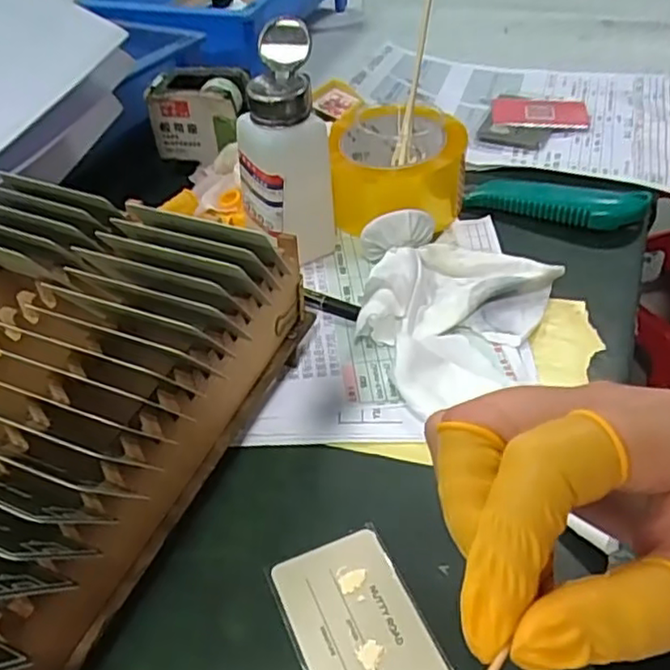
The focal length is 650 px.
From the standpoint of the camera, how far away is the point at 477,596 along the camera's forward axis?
15.4cm

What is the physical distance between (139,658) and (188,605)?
0.029m

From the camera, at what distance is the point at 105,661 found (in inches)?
10.84

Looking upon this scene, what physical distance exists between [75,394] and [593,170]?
445 mm

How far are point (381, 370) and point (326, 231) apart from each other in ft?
0.464

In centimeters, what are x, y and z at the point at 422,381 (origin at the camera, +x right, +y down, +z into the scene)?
(5.0, 2.7, 36.9)

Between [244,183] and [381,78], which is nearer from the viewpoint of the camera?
[244,183]

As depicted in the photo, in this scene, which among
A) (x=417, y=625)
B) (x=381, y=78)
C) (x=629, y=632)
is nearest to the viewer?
(x=629, y=632)

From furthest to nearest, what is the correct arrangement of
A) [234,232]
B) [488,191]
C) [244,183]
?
[488,191], [244,183], [234,232]

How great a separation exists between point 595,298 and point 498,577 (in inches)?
12.94

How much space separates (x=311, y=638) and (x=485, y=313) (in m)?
0.231

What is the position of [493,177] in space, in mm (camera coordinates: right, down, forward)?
(131, -131, 548)

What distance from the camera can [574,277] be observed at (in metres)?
0.456

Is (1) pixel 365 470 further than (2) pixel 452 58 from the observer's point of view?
No

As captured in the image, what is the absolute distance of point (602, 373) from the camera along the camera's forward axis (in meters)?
0.400

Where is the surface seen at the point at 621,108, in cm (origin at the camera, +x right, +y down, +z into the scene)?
(27.0, -21.4, 62.9)

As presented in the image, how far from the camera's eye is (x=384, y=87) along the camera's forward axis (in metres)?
0.614

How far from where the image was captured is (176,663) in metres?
0.274

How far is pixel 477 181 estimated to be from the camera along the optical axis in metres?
0.546

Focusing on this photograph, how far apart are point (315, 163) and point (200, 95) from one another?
0.136 meters

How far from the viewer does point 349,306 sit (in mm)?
432

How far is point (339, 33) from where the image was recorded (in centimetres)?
78.4
